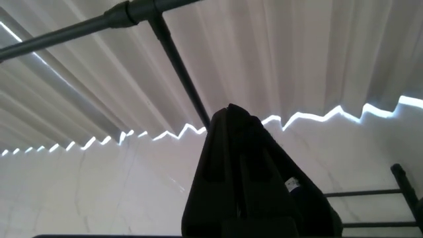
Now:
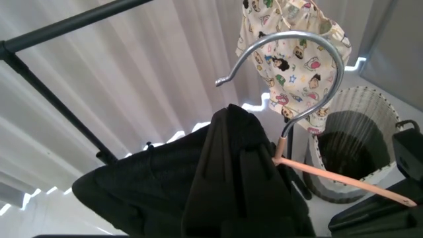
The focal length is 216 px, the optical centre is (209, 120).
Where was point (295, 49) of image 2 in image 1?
out of view
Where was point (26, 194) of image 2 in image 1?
[122, 132]
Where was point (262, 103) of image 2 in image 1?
[395, 108]
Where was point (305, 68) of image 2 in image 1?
out of view
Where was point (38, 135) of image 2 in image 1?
[143, 86]
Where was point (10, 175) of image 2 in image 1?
[115, 114]
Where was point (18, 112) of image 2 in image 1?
[132, 60]
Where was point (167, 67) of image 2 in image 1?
[292, 40]
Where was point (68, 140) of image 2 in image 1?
[166, 96]
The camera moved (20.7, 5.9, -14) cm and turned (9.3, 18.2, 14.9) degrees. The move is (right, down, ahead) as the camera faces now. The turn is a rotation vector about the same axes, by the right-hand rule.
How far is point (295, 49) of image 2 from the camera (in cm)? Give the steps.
Match in image 1: out of view, so can't triangulate
Depth ≈ 63.2 cm
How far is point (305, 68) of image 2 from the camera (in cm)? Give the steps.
Match in image 1: out of view, so can't triangulate
Depth ≈ 64.8 cm
